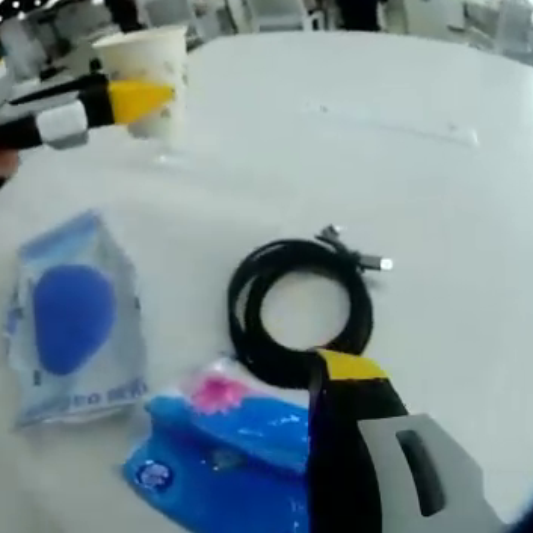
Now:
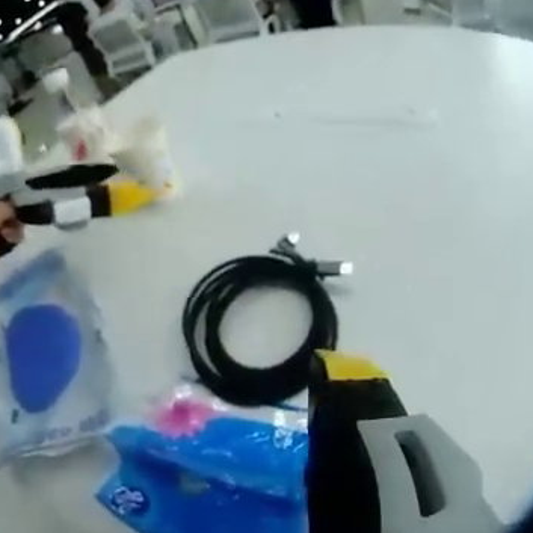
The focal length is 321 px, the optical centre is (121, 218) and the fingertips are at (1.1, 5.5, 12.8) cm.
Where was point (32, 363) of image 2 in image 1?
[60, 323]
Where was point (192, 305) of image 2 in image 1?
[235, 282]
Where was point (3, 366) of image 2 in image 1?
[28, 324]
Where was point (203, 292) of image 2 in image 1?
[246, 270]
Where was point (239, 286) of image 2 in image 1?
[282, 268]
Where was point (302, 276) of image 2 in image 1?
[343, 266]
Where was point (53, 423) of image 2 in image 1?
[80, 388]
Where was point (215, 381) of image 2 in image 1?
[253, 359]
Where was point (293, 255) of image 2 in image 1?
[337, 244]
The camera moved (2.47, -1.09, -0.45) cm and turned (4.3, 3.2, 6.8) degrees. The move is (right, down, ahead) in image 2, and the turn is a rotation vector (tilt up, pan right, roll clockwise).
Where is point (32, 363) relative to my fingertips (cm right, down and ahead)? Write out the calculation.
Same point in image 1: (60, 323)
Lens distortion: too large to triangulate
Depth by eye ≈ 24.8 cm
Right of the camera ≈ -7.7 cm
Down from the camera ≈ 12.4 cm
From the fingertips = (right, down, depth) - fingertips = (-7.7, 12.4, 24.8) - (1.1, 5.5, 12.8) = (-8.8, 6.9, 12.0) cm
Between the fingers? no
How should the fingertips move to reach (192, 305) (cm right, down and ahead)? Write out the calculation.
Same point in image 1: (235, 282)
Lens distortion: too large to triangulate
Depth by eye ≈ 22.6 cm
Right of the camera ≈ 5.2 cm
Down from the camera ≈ 6.4 cm
From the fingertips = (right, down, depth) - fingertips = (5.2, 6.4, 22.6) - (1.1, 5.5, 12.8) = (4.1, 0.9, 9.8) cm
Between the fingers? no
